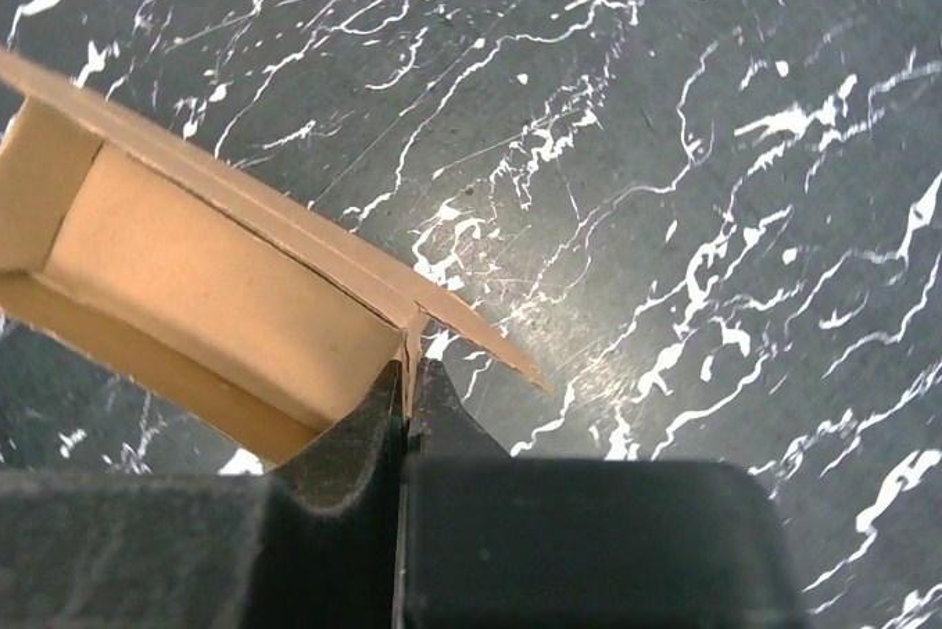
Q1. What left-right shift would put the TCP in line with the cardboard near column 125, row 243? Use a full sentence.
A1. With respect to the gripper tips, the lateral displacement of the cardboard near column 125, row 243 is 14.4 cm left.

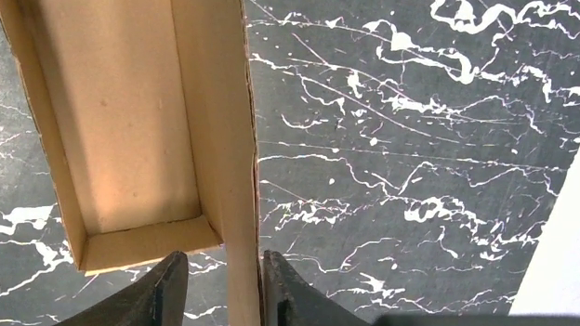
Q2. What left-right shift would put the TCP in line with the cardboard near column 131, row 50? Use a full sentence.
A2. With respect to the gripper tips, the lateral displacement of the cardboard near column 131, row 50 is 6.3 cm left.

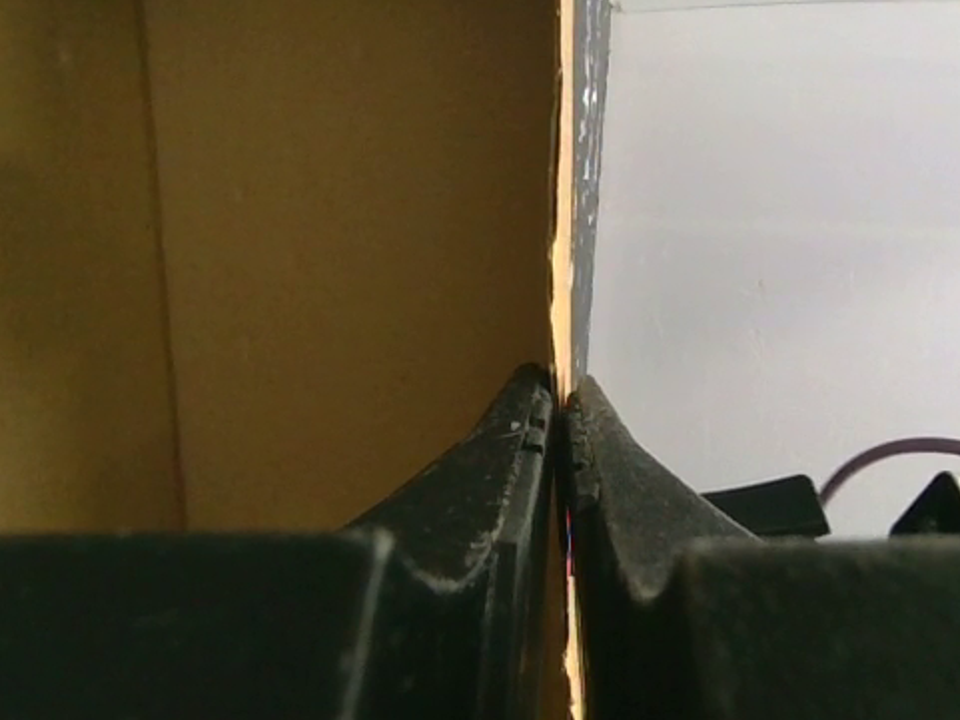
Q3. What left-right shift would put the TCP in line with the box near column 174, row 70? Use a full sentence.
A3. With respect to the gripper tips, the lateral displacement of the box near column 174, row 70 is 7.6 cm left.

